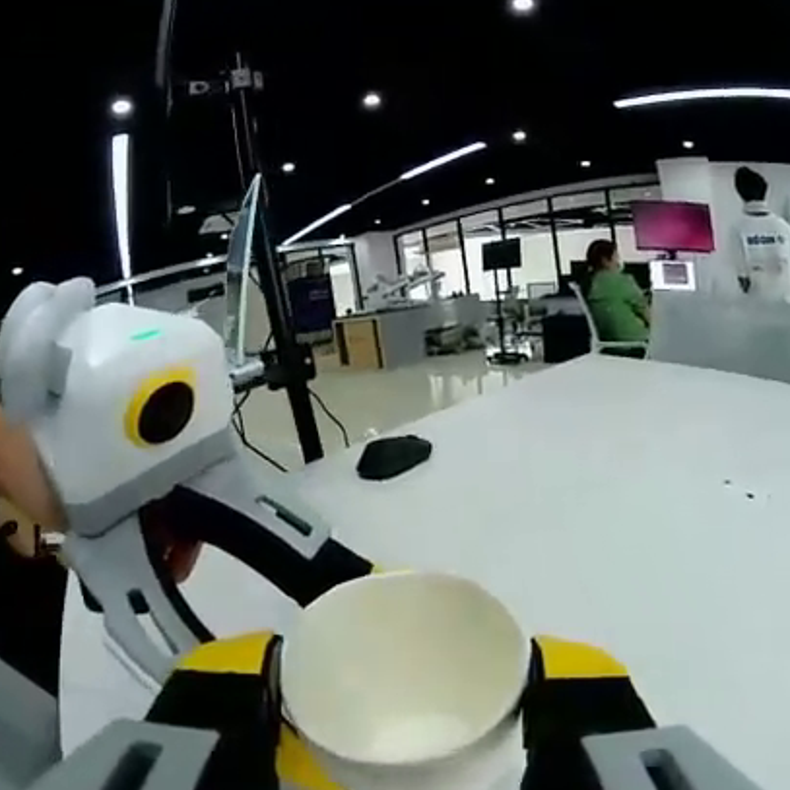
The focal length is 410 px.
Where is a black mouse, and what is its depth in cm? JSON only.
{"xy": [391, 457], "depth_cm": 50.5}
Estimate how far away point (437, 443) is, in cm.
57.3
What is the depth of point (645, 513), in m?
0.336
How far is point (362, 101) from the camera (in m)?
2.614
